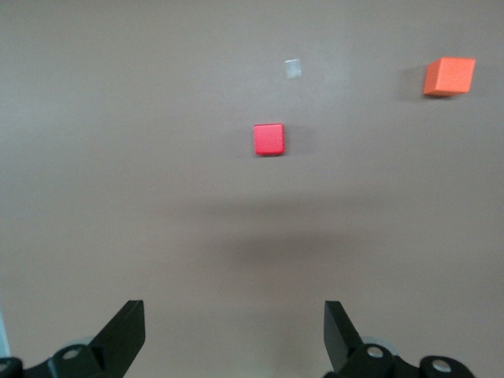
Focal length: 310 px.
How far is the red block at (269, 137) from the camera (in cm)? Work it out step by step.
Actual size ≈ 5.0 cm
Endpoints: (269, 124), (269, 154)
Apparent size = 154 − 124 = 30 px
Depth = focal length × actual size / apparent size = 310 × 5.0 / 30 = 51.7 cm
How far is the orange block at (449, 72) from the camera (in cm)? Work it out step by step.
Actual size ≈ 5.6 cm
Endpoints: (448, 95), (450, 57)
Apparent size = √((450 − 448)² + (95 − 57)²) = 38 px
Depth = focal length × actual size / apparent size = 310 × 5.6 / 38 = 45.7 cm
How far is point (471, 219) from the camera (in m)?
0.54
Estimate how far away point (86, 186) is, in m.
0.61
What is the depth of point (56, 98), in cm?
57.5
